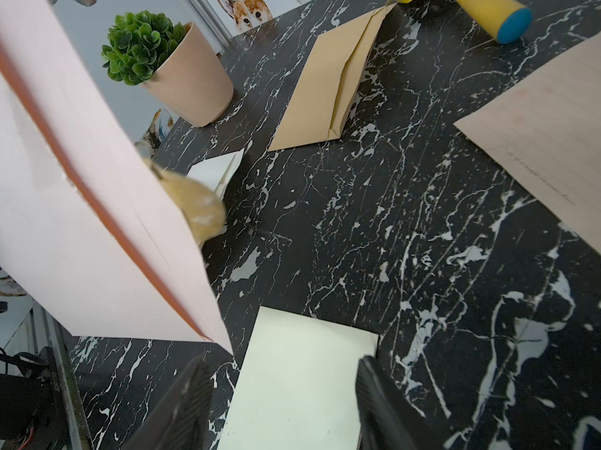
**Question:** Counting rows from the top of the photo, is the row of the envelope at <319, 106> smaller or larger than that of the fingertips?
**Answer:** smaller

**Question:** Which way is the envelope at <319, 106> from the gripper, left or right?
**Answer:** right

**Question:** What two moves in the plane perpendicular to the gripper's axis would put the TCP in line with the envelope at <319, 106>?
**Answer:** 4.1 cm to the right, 3.8 cm up

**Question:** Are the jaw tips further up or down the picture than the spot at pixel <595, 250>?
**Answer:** down

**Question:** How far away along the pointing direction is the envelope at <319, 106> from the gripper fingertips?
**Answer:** 29.9 cm

